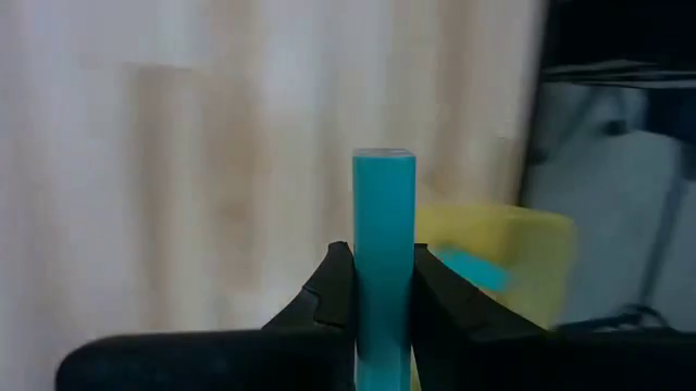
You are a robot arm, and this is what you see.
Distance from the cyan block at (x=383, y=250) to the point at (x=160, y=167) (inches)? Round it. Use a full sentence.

The estimated distance from the cyan block at (x=383, y=250) to the point at (x=160, y=167) is 9 inches.

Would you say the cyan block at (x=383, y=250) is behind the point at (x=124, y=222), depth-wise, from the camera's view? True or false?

false

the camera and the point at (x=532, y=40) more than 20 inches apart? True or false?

false

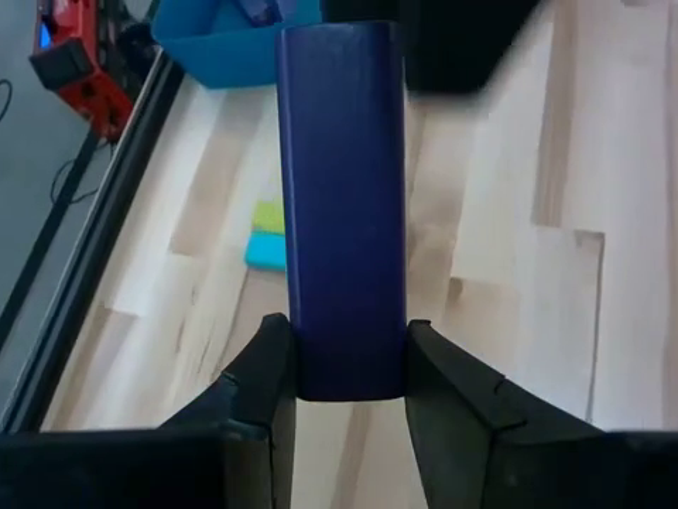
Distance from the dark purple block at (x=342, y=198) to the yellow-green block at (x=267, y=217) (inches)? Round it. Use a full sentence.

The estimated distance from the dark purple block at (x=342, y=198) to the yellow-green block at (x=267, y=217) is 10 inches.

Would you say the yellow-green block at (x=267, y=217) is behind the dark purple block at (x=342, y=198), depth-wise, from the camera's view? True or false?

true

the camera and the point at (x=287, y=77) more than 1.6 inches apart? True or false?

true

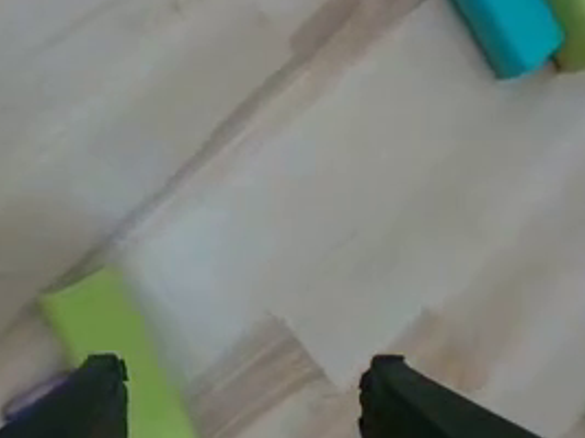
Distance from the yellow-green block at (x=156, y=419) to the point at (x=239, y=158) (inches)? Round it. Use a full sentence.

The estimated distance from the yellow-green block at (x=156, y=419) to the point at (x=239, y=158) is 4 inches.

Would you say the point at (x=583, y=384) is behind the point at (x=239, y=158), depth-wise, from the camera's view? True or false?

true

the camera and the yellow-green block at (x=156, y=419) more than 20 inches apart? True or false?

false

